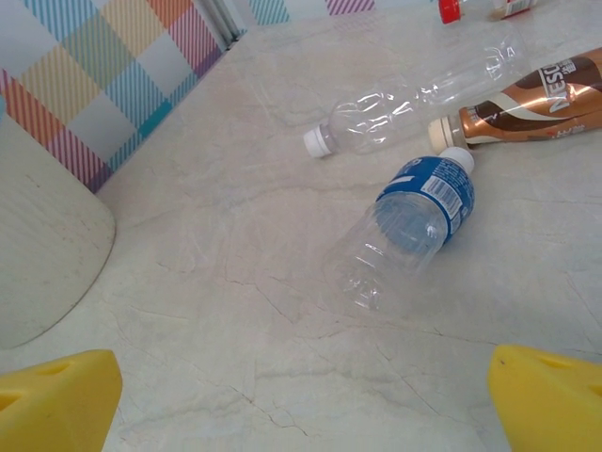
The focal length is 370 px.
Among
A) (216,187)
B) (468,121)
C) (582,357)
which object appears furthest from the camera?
(216,187)

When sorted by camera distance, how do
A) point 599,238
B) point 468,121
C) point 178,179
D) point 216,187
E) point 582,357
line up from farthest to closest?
point 178,179, point 216,187, point 468,121, point 599,238, point 582,357

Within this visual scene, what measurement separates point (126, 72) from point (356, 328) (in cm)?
61.8

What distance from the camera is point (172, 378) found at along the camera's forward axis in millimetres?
319

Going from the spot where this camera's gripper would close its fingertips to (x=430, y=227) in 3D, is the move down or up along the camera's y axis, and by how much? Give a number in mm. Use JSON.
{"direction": "up", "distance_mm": 35}

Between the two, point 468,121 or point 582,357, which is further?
point 468,121

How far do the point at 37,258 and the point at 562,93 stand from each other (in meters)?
0.50

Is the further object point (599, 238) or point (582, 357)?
point (599, 238)

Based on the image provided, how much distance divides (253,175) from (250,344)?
0.21 meters

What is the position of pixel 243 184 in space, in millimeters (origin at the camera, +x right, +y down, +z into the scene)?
(-63, -51, 439)

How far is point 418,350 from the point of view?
25.3cm

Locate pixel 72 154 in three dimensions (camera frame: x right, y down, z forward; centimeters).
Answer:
(-37.2, -12.0, 60.9)

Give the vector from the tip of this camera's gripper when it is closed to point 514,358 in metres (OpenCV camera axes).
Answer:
(0.048, -0.006, -0.010)

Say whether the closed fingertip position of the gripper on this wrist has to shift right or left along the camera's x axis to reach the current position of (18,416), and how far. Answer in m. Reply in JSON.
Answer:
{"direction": "left", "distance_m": 0.049}

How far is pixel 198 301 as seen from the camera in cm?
35.8

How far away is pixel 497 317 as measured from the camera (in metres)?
0.24

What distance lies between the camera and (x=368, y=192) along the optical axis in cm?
35.3

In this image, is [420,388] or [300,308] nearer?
[420,388]

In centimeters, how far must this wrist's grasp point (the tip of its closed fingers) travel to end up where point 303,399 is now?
19.3

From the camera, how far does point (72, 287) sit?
419mm

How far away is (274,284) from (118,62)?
0.54m

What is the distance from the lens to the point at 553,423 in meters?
0.07

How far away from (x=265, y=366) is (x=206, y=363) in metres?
0.06

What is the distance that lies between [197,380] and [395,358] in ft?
0.54

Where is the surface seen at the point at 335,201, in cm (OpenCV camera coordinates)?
(3.8, -2.5, 36.3)

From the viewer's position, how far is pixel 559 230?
0.860ft

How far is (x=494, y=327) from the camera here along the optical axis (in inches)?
9.54
